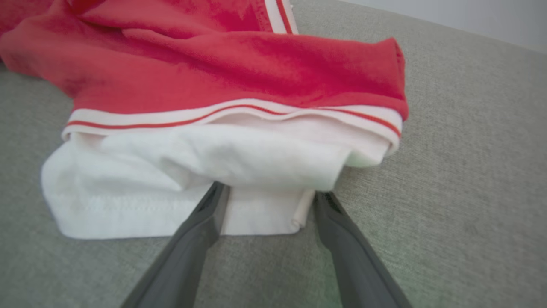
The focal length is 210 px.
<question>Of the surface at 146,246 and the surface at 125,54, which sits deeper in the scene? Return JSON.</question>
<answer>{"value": "surface at 125,54"}</answer>
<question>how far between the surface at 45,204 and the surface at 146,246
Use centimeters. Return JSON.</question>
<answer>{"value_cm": 5.9}</answer>
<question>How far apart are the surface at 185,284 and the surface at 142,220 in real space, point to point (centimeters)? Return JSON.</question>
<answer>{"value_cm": 4.2}</answer>
